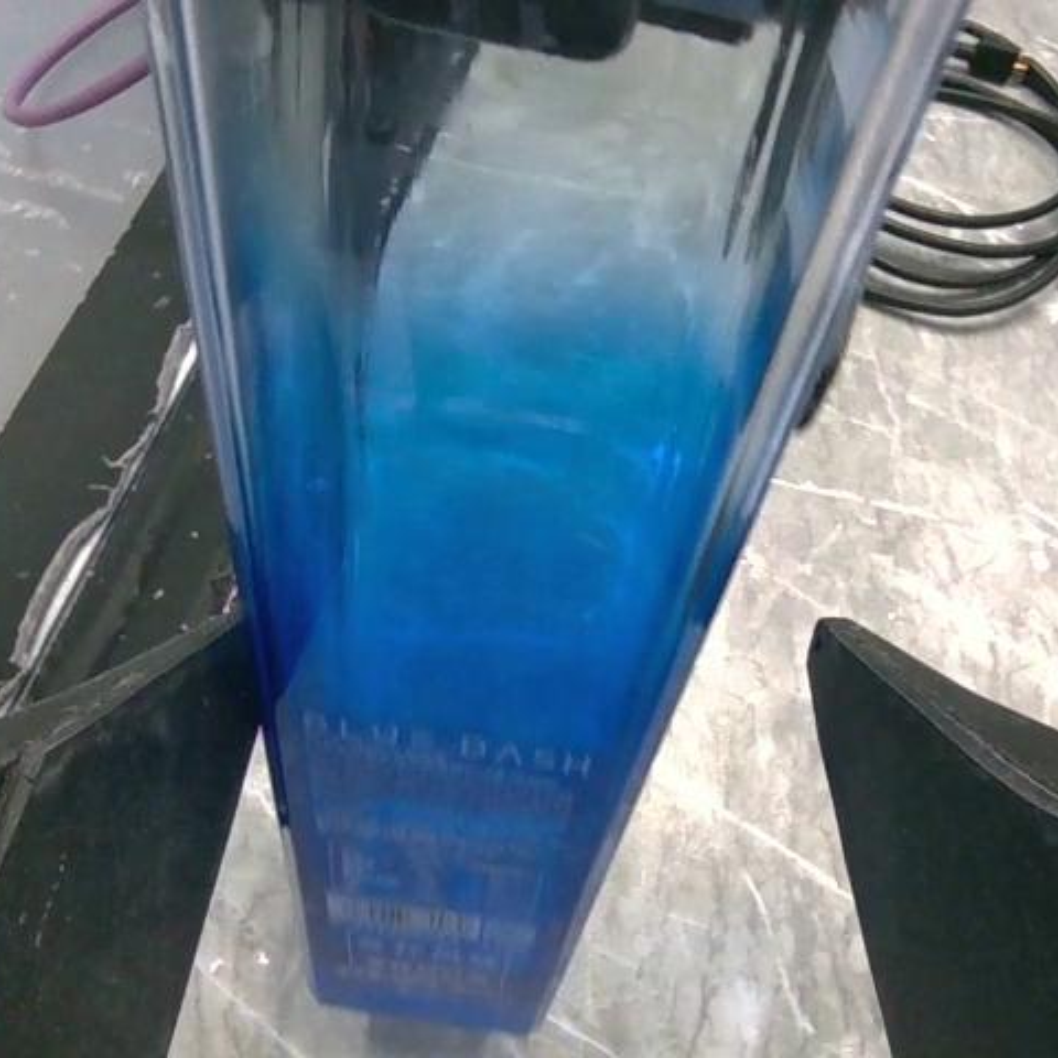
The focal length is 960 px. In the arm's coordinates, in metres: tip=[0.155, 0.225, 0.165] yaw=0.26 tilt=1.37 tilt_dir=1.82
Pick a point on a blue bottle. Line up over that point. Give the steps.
Blue bottle: at (530, 203)
Going straight down, the gripper lands at: (533, 644)
Error right in the image ≈ -0.001 m
Error up in the image ≈ 0.013 m
Image right, in the arm's axes = (cos(yaw), sin(yaw)) = (cos(0.26), sin(0.26)) = (0.966, 0.257)
Image up, in the arm's axes = (-sin(yaw), cos(yaw)) = (-0.257, 0.966)
Move = error right × image right + error up × image up = -0.001 × (0.966, 0.257) + 0.013 × (-0.257, 0.966) = (-0.004, 0.012) m
Goal = tip + move = (0.155, 0.225) + (-0.004, 0.012) = (0.151, 0.237) m
Length of the move = √((-0.004)² + 0.012²) = 0.013 m
Already lined up (within 0.02 m)? 0.013 < 0.02, so yes
